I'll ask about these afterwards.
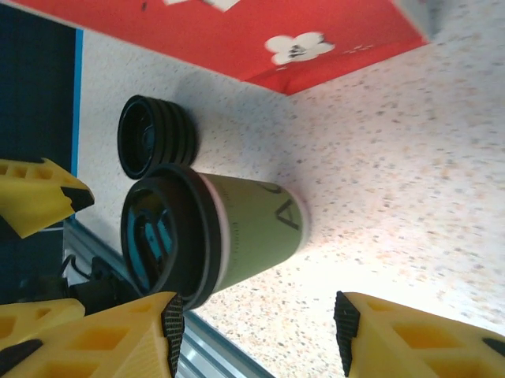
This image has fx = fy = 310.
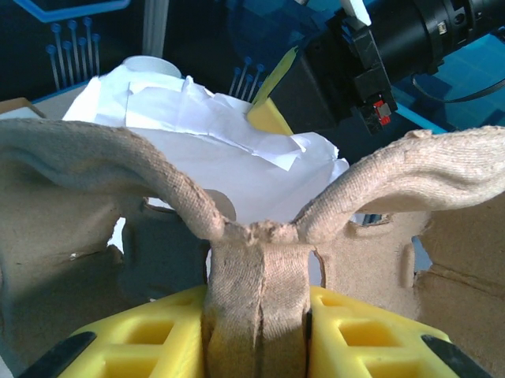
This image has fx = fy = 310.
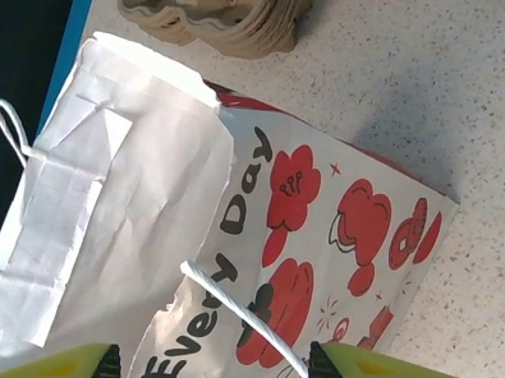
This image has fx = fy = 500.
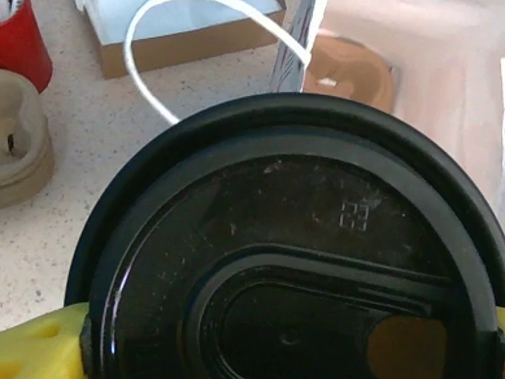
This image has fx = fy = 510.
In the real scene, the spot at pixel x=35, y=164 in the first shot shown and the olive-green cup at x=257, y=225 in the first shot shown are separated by 14.4 centimeters, point to point.
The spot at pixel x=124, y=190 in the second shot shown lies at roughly 8.2 centimeters from the camera.
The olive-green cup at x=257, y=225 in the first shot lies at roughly 19.0 centimeters from the camera.
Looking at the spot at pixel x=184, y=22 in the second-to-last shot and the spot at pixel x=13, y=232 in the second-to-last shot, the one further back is the spot at pixel x=184, y=22 in the second-to-last shot.
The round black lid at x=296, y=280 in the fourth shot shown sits 8.8 centimeters from the camera.
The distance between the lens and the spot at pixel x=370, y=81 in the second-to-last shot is 44.5 centimeters.
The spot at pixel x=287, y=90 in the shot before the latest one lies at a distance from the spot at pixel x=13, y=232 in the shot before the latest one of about 30.8 centimeters.
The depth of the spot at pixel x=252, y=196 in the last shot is 8.9 centimeters.
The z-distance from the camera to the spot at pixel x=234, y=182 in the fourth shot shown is 8.9 centimeters.
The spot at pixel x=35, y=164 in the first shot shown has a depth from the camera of 19.2 centimeters.
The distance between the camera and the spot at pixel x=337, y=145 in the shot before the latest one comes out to 24.4 centimeters.
